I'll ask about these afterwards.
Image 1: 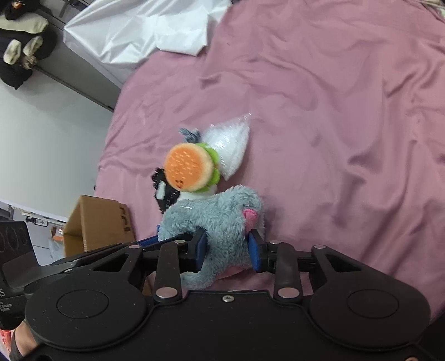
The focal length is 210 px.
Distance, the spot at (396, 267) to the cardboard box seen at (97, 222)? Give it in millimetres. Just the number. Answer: 377
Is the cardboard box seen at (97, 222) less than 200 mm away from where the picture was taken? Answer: No
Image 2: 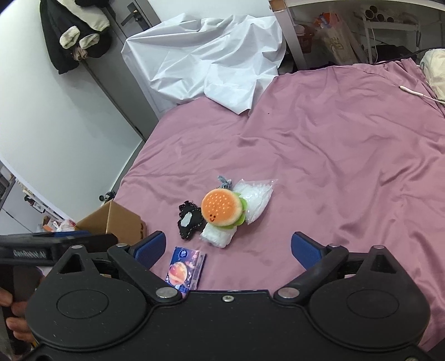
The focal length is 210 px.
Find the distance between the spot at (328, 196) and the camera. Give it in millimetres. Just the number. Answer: 238
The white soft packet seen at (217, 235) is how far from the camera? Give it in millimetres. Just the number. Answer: 275
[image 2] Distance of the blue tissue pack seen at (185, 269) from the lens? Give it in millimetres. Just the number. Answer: 276
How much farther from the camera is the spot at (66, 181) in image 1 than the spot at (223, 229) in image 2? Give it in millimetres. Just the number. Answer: 821
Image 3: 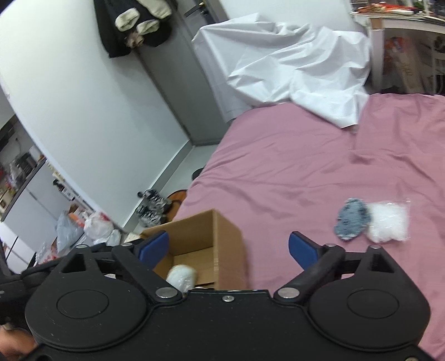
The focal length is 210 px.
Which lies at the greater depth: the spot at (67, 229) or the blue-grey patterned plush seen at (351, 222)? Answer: spot at (67, 229)
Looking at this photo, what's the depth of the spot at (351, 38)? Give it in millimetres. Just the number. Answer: 468
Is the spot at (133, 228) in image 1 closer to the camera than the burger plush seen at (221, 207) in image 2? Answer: No
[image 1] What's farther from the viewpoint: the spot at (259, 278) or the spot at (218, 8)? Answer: spot at (218, 8)
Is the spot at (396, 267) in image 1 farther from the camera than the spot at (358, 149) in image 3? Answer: No
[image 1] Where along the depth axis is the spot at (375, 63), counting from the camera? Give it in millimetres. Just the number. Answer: 153
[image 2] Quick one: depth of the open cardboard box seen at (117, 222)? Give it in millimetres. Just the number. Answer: 322
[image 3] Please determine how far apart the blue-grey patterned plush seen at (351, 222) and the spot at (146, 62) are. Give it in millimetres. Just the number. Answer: 1606
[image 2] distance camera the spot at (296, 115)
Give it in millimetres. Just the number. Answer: 389
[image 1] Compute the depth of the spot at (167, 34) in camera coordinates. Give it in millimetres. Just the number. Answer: 468
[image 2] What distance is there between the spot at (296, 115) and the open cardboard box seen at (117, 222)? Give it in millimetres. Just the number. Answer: 397
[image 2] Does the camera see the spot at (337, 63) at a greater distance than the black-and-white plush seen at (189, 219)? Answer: Yes
